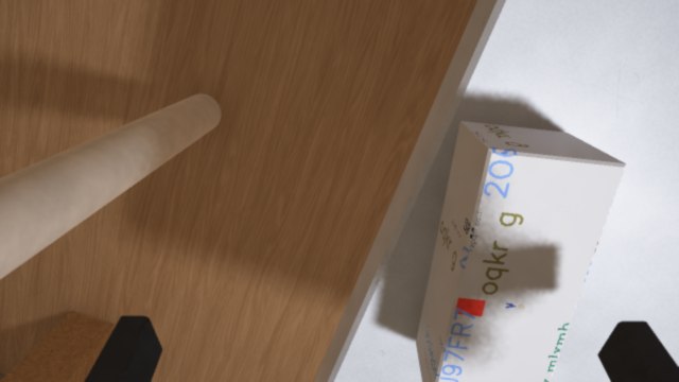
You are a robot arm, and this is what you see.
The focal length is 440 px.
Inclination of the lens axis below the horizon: 69°
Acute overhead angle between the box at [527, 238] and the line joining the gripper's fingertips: 84°
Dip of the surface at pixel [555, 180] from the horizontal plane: 0°
